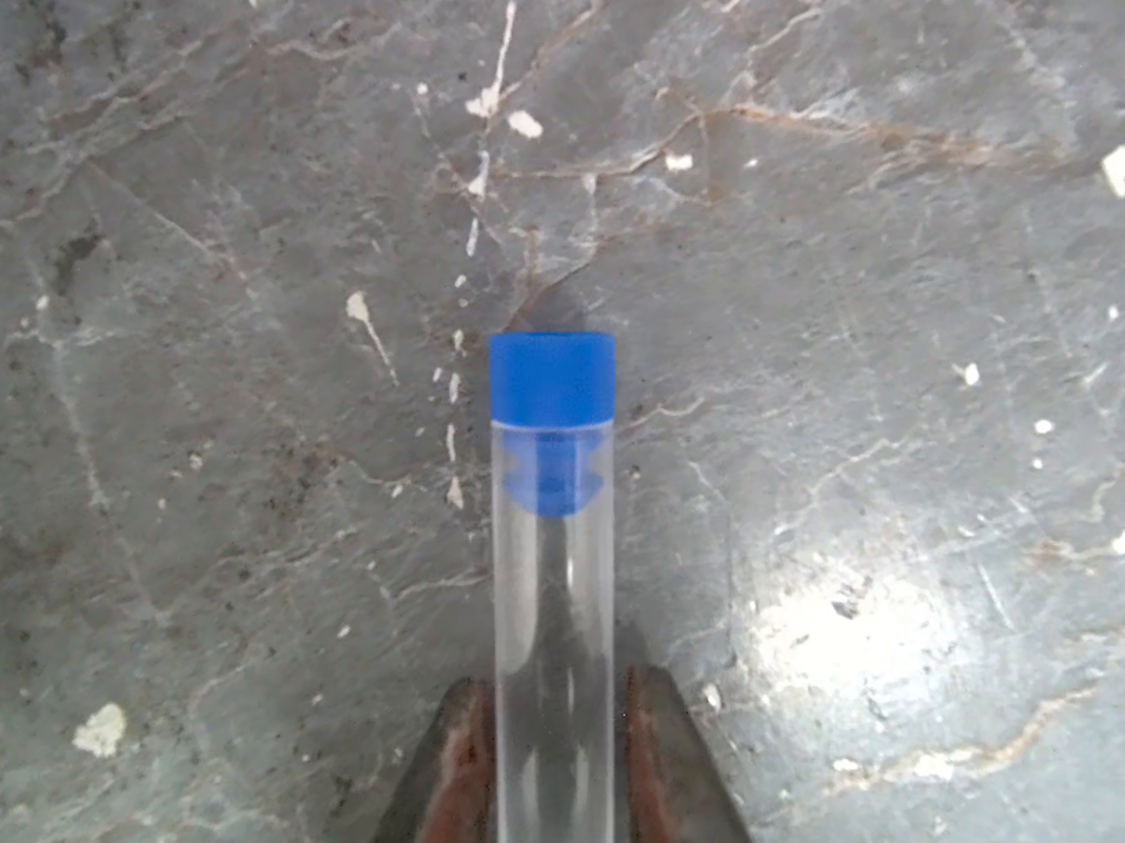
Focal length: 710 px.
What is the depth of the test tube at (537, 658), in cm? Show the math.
Real span ≈ 1.5 cm
Opposite edges: (497, 658), (612, 658)
Span in pixels = 612 - 497 = 115 px
Distance from the camera = focal length * real span / span in pixels = 710 * 1.5 / 115 = 9.3 cm
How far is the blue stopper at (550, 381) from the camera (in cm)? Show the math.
Real span ≈ 1.5 cm
Opposite edges: (490, 381), (614, 381)
Span in pixels = 614 - 490 = 124 px
Distance from the camera = focal length * real span / span in pixels = 710 * 1.5 / 124 = 8.6 cm
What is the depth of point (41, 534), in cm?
9.7
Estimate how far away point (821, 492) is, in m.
0.097
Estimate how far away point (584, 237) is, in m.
0.096
